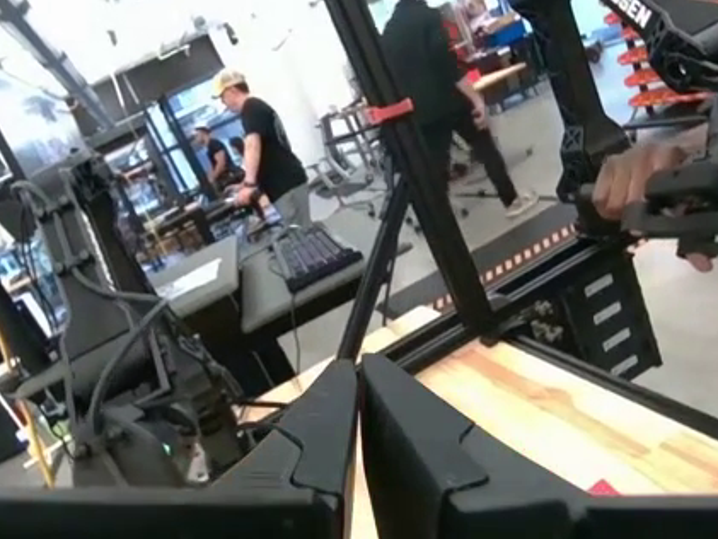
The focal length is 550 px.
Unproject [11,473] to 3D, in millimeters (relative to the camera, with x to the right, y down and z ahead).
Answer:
(-2193, 1286, 3256)

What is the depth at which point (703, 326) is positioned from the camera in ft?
6.801

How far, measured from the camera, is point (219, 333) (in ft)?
3.380

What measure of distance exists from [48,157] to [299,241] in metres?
0.576

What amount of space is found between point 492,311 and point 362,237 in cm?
49.2

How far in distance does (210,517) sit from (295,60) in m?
5.375

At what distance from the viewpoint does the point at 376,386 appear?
0.292 ft

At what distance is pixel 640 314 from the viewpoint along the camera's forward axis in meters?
0.807

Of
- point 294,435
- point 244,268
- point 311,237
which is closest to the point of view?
point 294,435

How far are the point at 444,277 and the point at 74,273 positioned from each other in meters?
0.448

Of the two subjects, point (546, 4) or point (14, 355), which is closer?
point (546, 4)

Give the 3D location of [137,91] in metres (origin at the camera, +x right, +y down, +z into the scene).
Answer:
(-1.911, -1.537, 4.647)

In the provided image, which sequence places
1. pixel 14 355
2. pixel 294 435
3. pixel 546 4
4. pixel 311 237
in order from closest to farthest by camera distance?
pixel 294 435, pixel 546 4, pixel 14 355, pixel 311 237

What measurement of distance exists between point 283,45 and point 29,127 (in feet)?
14.209

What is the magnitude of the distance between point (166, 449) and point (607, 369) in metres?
0.649

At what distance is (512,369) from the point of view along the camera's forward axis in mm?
641

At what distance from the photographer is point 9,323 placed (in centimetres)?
100.0

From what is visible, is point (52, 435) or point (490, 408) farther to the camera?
point (52, 435)

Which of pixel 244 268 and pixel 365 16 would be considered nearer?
pixel 365 16

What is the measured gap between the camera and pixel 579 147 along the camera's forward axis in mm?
777

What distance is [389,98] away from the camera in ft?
2.139

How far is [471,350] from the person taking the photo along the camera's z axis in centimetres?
71.9

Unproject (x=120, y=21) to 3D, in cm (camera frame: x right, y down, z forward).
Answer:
(-197.2, -205.2, 444.7)
